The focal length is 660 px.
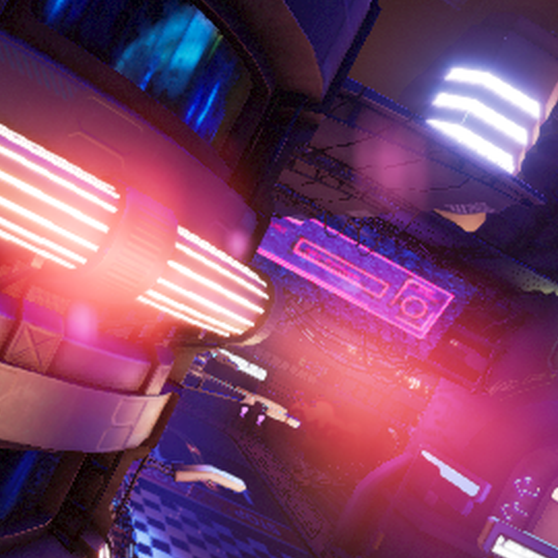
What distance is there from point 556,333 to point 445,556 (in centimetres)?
1192

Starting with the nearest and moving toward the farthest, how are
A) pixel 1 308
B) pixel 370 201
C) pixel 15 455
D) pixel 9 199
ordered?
pixel 9 199
pixel 1 308
pixel 15 455
pixel 370 201

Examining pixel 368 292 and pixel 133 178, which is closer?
pixel 133 178

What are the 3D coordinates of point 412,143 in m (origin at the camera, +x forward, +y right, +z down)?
(11.20, 2.05, -2.19)

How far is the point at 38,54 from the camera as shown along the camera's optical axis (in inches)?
193

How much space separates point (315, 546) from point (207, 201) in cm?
3112

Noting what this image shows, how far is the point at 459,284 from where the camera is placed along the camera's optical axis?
32.6 meters

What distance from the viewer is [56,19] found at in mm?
5644

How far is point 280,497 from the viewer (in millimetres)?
39935

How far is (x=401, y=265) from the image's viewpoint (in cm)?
3185

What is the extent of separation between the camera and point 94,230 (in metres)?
4.84

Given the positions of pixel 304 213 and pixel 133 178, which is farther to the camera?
pixel 304 213

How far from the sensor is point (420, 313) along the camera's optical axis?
32.8 metres

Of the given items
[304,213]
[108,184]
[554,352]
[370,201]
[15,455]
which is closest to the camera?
[108,184]

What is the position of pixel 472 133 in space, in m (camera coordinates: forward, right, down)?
(60.26, 15.95, -12.52)

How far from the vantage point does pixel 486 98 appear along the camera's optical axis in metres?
59.8

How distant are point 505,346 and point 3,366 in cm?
3301

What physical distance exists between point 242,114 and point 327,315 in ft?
83.1

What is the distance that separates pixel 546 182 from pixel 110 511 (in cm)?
3265

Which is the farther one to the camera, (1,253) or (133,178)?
(133,178)

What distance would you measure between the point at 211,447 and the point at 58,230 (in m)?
40.9

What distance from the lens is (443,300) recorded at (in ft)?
107

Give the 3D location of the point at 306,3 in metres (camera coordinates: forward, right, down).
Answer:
(6.54, 0.22, -2.68)
